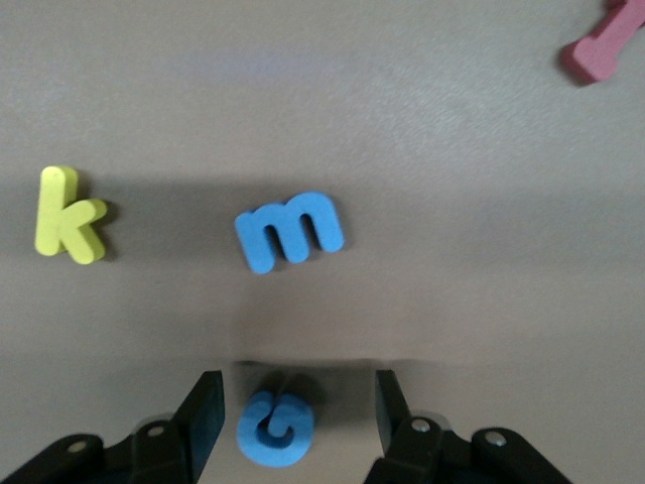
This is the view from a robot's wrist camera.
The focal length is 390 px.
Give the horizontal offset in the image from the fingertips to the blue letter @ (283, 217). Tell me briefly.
From here, 0.2 in to the left.
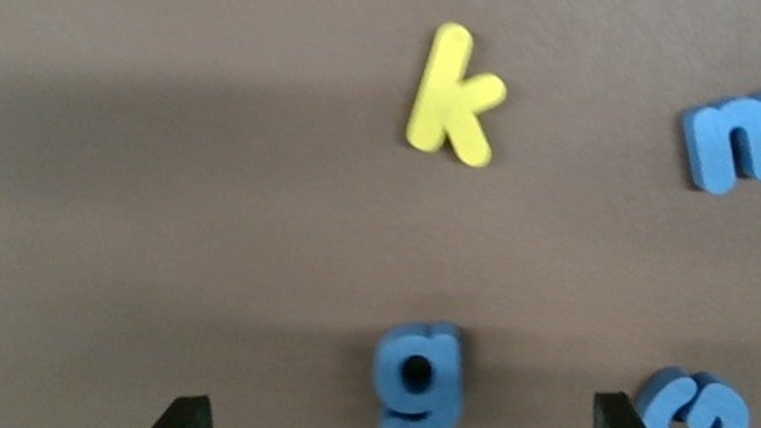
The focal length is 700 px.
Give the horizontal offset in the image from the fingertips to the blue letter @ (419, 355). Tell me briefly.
From here, 0.1 in to the right.
